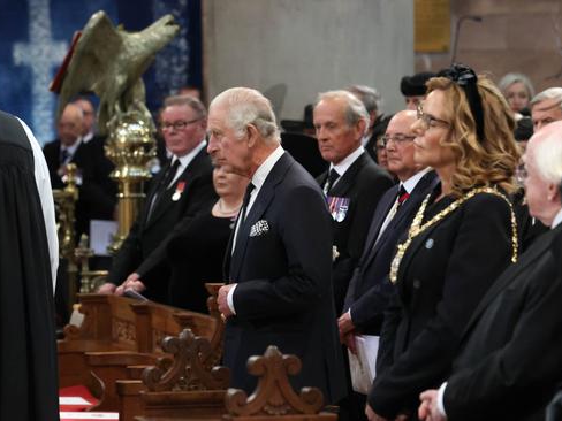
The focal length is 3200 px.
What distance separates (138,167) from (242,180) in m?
4.63

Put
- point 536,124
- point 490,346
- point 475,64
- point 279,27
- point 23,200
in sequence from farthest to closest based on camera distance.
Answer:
point 475,64
point 279,27
point 536,124
point 23,200
point 490,346

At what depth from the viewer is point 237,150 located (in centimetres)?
1130

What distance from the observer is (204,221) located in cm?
1484

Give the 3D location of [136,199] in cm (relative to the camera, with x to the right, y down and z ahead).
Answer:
(-86, -7, 1906)

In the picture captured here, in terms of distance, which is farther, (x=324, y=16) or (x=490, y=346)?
(x=324, y=16)

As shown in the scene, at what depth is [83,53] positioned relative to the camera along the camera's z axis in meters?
20.6

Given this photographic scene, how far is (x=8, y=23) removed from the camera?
27.4 meters

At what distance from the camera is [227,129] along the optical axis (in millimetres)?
11257

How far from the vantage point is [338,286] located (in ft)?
44.6

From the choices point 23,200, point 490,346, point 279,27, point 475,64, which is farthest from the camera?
point 475,64

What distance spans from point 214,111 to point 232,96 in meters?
0.08

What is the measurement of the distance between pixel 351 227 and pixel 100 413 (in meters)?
1.61

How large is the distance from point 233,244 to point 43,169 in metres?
0.73

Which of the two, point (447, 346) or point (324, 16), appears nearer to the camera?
point (447, 346)

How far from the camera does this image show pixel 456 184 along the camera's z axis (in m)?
9.58

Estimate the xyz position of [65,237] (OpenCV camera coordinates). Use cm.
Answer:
(-135, 17, 1999)

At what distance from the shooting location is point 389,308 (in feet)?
33.0

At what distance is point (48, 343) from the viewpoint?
1115 centimetres

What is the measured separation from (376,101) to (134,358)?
3074mm

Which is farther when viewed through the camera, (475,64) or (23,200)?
(475,64)

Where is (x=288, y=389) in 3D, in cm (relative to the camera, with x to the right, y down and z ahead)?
(2, 49, 872)

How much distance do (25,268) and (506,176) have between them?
2155 mm
